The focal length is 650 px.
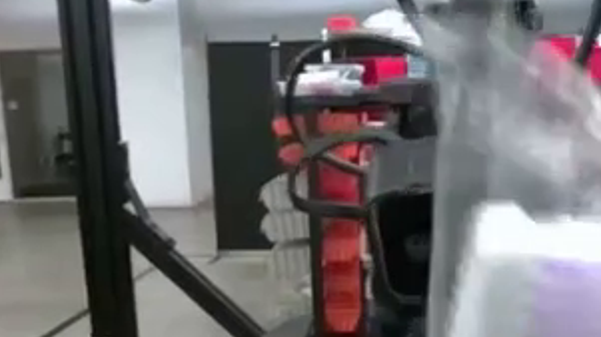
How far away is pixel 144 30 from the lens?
16.895 feet

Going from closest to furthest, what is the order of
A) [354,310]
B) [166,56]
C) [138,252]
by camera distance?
1. [138,252]
2. [354,310]
3. [166,56]

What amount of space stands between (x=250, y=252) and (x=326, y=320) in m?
1.827

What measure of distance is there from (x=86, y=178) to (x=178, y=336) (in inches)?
106.30

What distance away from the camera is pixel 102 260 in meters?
0.618

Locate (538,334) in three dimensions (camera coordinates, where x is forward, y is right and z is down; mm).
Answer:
(77, 30, 21)

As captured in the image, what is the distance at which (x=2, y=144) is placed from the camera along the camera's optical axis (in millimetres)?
5316

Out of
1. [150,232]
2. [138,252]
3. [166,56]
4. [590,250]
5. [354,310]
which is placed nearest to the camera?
[590,250]

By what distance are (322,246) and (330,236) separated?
5.5 centimetres

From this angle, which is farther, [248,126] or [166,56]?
[166,56]

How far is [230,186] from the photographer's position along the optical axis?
175.14 inches

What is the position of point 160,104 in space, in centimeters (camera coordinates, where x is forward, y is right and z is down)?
(516.0, -105.7, -47.7)

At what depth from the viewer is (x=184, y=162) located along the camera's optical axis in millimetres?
5159

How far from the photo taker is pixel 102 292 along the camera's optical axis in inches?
24.46

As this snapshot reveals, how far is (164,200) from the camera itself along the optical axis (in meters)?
5.194

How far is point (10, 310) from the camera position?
3758 mm

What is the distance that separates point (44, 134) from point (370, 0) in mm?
2730

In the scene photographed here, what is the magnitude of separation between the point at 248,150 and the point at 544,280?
4.319 metres

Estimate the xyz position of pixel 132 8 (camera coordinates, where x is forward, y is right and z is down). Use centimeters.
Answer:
(514.9, -124.7, -119.1)

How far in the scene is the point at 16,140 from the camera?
5.319 metres

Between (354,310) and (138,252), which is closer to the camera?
(138,252)

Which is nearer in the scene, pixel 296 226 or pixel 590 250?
pixel 590 250

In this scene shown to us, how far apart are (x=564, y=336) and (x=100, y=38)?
0.591 meters
